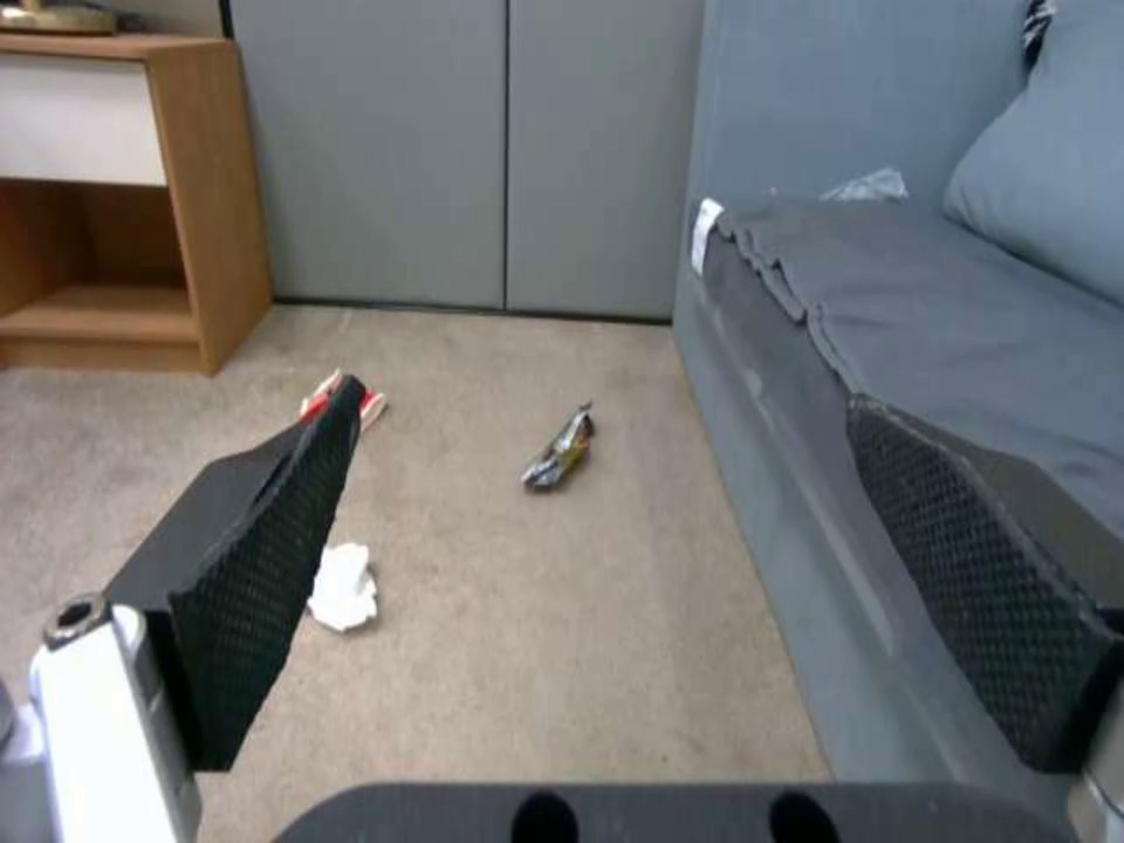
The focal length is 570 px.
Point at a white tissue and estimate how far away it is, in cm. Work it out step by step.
Pixel: (341, 601)
Edge pixels: (342, 545), (342, 631)
Size in the image = 631 − 545 = 86 px
Real size ≈ 9.7 cm
Depth = focal length × real size ÷ size in the image = 570 × 9.7 ÷ 86 = 64.3 cm
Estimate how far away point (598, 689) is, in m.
0.61
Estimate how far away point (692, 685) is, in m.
0.62
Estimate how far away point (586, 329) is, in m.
1.32
